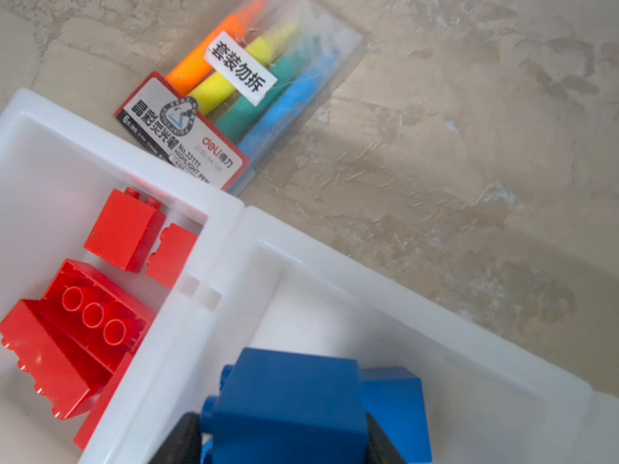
Where along the depth axis is pixel (188, 155), counting from the camera? Roughly is fine. Tell me briefly.
That's 8 inches.

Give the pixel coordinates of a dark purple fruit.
I can't tell, because I don't see any dark purple fruit.

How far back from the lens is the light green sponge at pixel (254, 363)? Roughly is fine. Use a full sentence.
I can't find the light green sponge in this picture.

whats closer to the camera pixel (461, 266) or the blue lego at pixel (287, 436)
Tell me briefly.
The nearer one is the blue lego at pixel (287, 436).

